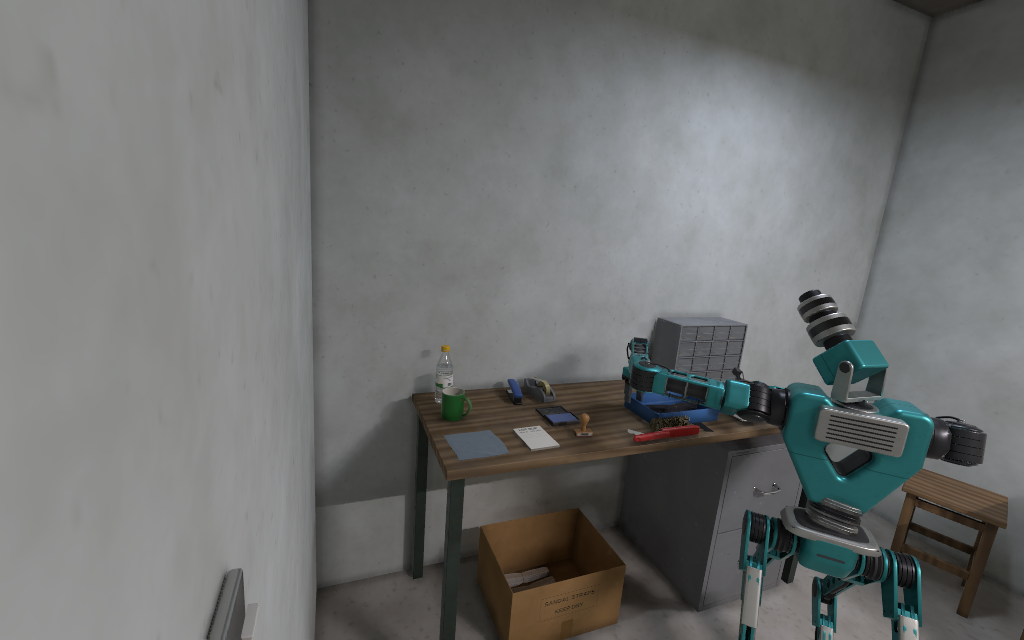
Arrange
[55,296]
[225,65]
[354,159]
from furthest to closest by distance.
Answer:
[354,159]
[225,65]
[55,296]

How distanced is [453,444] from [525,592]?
0.61 metres

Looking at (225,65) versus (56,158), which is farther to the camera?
(225,65)

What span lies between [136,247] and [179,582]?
0.15 metres

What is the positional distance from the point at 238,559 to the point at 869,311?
323.5 cm

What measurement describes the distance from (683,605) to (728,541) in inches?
13.24

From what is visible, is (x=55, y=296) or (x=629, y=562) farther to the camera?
(x=629, y=562)

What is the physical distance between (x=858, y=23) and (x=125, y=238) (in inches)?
119.74

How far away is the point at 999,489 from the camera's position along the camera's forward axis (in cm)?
209.6

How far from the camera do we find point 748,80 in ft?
6.53

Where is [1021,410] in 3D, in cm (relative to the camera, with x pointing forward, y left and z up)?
(202.8, -232.3, -41.3)

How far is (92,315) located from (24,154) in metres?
0.05

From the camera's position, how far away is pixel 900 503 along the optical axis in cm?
246.3

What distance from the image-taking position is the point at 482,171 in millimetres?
1644

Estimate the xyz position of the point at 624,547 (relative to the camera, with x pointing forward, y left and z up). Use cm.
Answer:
(213.8, -54.1, -109.4)

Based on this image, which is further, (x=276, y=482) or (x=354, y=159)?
(x=354, y=159)

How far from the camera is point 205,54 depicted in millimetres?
246

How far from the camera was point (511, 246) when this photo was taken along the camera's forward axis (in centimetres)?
175.1

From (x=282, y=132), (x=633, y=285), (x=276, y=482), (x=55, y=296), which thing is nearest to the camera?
(x=55, y=296)

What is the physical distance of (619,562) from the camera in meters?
1.70

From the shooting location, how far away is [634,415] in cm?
168.8

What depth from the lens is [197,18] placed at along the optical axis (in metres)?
0.23

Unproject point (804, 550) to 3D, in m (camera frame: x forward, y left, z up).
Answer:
(1.182, -0.777, -0.612)
